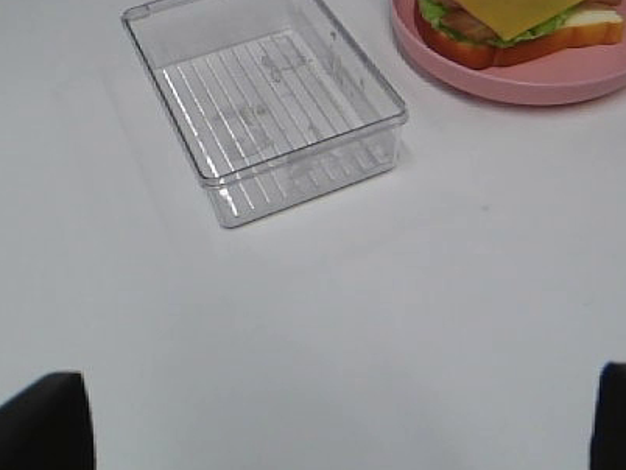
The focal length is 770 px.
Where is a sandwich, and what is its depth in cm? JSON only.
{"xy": [503, 8], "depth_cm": 55.5}
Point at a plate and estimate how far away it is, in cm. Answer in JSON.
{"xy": [572, 75], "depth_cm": 54.8}
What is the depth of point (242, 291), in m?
0.441
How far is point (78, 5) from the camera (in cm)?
63.4
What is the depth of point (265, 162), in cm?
44.1
